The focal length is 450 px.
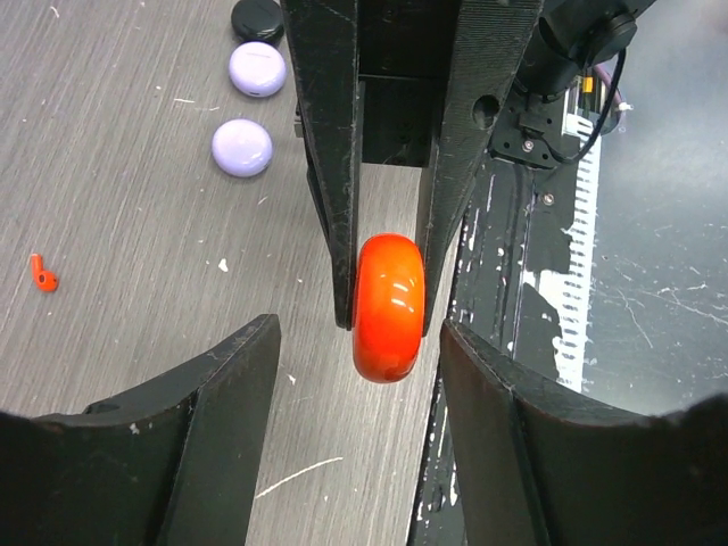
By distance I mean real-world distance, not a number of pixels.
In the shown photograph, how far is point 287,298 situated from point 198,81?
21.2 cm

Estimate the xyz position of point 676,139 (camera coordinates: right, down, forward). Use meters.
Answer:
(0.331, -0.144, 0.468)

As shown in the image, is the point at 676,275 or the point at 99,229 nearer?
the point at 99,229

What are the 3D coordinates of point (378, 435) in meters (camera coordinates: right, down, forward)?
(0.011, 0.127, 0.353)

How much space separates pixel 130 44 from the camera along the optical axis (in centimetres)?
39.1

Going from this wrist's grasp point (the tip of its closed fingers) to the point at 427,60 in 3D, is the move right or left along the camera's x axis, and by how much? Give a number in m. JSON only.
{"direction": "right", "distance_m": 0.023}

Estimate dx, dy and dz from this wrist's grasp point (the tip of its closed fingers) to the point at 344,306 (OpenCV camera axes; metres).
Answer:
(-0.005, -0.006, 0.010)

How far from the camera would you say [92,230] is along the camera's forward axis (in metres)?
0.35

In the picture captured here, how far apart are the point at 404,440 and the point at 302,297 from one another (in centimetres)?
14.2

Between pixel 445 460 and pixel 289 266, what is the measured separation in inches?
7.94

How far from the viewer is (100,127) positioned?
0.37 m

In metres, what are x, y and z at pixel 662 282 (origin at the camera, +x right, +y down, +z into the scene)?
(0.288, 0.007, 0.427)

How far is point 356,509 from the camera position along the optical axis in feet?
1.11

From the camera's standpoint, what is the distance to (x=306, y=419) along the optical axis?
0.35m

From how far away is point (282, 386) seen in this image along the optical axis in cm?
34.9

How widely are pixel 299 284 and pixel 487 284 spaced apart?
0.17 metres

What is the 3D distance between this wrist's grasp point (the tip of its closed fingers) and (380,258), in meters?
0.03

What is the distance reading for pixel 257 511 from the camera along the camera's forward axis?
0.33 meters

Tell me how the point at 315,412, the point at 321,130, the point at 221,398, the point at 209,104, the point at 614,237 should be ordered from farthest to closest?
the point at 614,237 > the point at 209,104 > the point at 315,412 > the point at 321,130 > the point at 221,398

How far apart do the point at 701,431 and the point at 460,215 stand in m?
0.12

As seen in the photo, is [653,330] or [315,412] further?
[653,330]

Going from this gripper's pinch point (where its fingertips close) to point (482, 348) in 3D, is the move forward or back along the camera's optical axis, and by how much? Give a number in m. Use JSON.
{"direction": "back", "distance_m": 0.038}

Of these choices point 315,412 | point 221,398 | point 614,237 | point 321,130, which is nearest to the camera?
point 221,398

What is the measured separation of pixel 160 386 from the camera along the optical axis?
0.09m

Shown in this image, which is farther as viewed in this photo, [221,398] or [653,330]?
[653,330]

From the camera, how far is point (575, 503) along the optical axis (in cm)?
6.0

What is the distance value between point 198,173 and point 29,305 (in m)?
0.16
